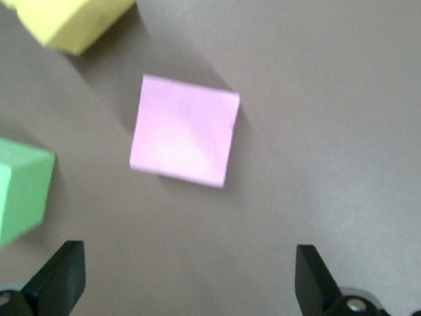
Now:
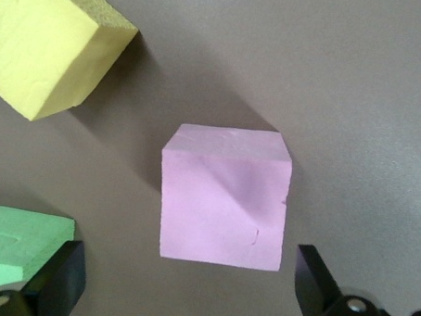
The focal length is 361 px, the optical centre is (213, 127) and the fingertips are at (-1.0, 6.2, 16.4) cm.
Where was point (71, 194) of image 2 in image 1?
[57, 130]
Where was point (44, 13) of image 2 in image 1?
out of view
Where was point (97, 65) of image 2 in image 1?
[100, 20]
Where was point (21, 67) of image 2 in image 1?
[45, 1]
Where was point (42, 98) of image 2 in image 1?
[56, 27]
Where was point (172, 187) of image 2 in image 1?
[146, 107]
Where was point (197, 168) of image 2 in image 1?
[168, 94]
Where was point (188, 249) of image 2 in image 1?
[153, 161]
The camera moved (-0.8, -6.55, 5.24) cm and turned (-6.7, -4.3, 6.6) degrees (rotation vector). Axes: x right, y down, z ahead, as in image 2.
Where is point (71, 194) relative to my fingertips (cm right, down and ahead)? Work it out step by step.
In image 1: (57, 130)
Lens distortion: small
Corrected for the turn = (57, 130) rotated by (6.7, 4.3, -6.6) degrees = (87, 104)
Parallax in y = 104 - 194 = -90 px
Pixels from centre = 104 - 127 = -23 px
Depth = (focal length · move down - pixels from centre · move ahead) / parallax = (361 · (-6.55) - (-23) · 5.24) / (-90) = (-2364.55 - (-120.52)) / (-90) = -2244.03 / (-90) = 24.9 cm
Right of the camera = (x - centre x) · depth / focal length = (71 - 213) · 24.9 / 361 = -9.8 cm
Down from the camera = (y - centre y) · depth / focal length = (194 - 127) · 24.9 / 361 = 4.6 cm
From the fingertips = (right, down, depth) - fingertips = (-9.8, 4.6, 24.9) - (-1.0, 6.2, 16.4) = (-8.8, -1.6, 8.5) cm
Would the fingertips close on that exact spot? no
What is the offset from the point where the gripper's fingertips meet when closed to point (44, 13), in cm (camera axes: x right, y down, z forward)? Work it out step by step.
In image 1: out of view, so can't triangulate
Depth by eye ≈ 16.6 cm
Right of the camera = (x - centre x) · depth / focal length = (44 - 213) · 16.6 / 361 = -7.8 cm
Down from the camera = (y - centre y) · depth / focal length = (13 - 127) · 16.6 / 361 = -5.2 cm
From the fingertips = (right, down, depth) - fingertips = (-7.8, -5.2, 16.6) - (-1.0, 6.2, 16.4) = (-6.8, -11.4, 0.2) cm
Would the fingertips close on that exact spot? no
